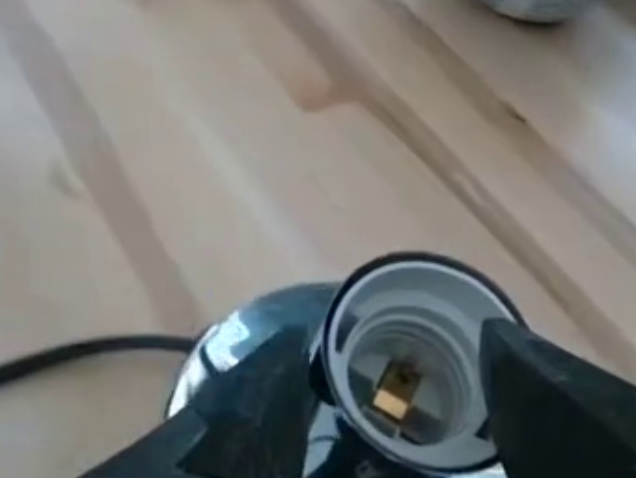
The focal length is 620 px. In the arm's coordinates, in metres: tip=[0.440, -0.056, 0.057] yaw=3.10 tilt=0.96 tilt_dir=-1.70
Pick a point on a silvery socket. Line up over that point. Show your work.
Silvery socket: pixel (400, 370)
Spot straight below the gripper: (393, 376)
Offset right in the picture ≈ 0.002 m
Offset up in the picture ≈ 0.002 m
Picture right, in the arm's axes = (cos(yaw), sin(yaw)) = (cos(3.10), sin(3.10)) = (-0.999, 0.042)
Picture up, in the arm's axes = (-sin(yaw), cos(yaw)) = (-0.042, -0.999)
Move = offset right × picture right + offset up × picture up = 0.002 × (-0.999, 0.042) + 0.002 × (-0.042, -0.999) = (-0.002, -0.002) m
Target = tip + move = (0.440, -0.056) + (-0.002, -0.002) = (0.438, -0.058) m
Distance to move = √((-0.002)² + (-0.002)²) = 0.003 m
Lined up to begin with (within 0.02 m)? 0.003 < 0.02, so yes
